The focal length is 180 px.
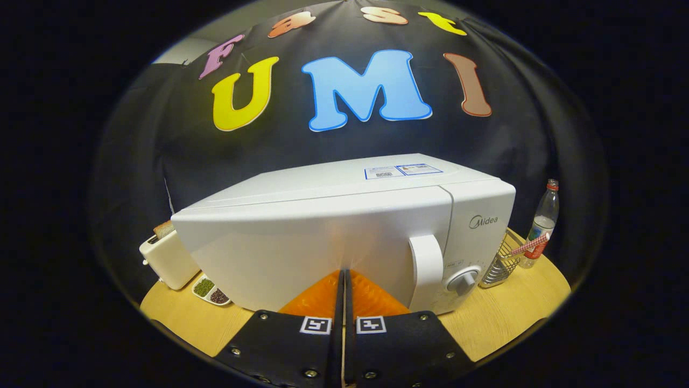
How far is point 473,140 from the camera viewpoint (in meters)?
0.41

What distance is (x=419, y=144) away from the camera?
0.44 meters

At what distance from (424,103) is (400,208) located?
0.46 m

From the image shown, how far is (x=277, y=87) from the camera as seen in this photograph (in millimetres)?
410

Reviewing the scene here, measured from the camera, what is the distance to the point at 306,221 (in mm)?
117

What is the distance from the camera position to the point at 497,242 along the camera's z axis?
11.7 cm

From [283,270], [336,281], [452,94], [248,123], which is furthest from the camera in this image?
[248,123]

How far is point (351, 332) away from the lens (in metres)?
0.06

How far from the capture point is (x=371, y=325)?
6.3cm

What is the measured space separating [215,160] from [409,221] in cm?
67.3

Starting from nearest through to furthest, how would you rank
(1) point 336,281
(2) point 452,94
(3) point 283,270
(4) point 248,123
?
(1) point 336,281, (3) point 283,270, (2) point 452,94, (4) point 248,123

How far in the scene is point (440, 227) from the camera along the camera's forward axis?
113 mm

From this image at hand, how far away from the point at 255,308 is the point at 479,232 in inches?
12.98

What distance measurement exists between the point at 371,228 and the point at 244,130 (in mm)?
571

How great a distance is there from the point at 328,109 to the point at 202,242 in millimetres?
468

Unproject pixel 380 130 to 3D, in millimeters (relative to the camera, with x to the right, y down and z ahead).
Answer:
(84, -220, 442)

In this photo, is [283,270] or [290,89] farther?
[290,89]

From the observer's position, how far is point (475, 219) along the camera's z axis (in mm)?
109

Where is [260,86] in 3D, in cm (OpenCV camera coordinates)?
(-29.2, -43.3, 40.4)

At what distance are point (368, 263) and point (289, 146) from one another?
466 mm

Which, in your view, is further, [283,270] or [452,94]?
[452,94]

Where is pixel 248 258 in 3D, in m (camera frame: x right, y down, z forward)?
(-0.097, 0.063, 0.141)

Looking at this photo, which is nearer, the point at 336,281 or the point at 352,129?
the point at 336,281
